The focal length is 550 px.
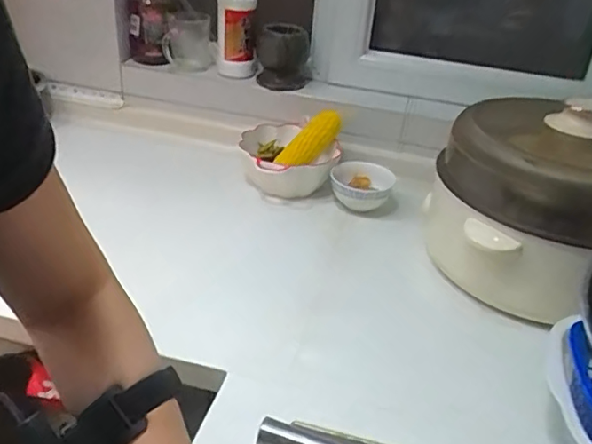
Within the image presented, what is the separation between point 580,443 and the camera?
1.580 feet

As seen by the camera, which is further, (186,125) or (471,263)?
(186,125)

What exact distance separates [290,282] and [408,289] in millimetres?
228

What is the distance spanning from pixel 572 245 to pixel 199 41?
0.752 meters

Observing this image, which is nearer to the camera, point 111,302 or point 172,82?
point 111,302

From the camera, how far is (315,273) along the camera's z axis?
3.174 ft

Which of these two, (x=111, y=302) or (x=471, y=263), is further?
(x=471, y=263)

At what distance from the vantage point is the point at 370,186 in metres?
0.958

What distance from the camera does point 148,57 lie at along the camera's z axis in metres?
1.063

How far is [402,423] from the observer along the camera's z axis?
0.887 metres

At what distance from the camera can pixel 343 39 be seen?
988mm

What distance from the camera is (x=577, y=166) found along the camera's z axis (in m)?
0.660

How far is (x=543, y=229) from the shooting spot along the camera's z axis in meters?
0.665

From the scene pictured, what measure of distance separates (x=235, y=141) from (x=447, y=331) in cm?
50.2

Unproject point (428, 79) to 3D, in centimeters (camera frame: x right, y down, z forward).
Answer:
(25.5, -27.5, 104.8)

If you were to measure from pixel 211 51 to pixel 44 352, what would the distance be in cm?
83.0

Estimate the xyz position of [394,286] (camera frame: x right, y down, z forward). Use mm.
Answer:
(160, 104, 881)

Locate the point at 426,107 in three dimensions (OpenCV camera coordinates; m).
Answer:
(0.240, -0.211, 0.999)

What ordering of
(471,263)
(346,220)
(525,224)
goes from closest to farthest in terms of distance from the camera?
(525,224), (471,263), (346,220)

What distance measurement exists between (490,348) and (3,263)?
658mm

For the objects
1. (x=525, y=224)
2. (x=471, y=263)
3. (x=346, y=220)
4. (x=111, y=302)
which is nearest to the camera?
(x=111, y=302)

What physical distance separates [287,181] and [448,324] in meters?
0.363

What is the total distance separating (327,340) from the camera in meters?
0.963
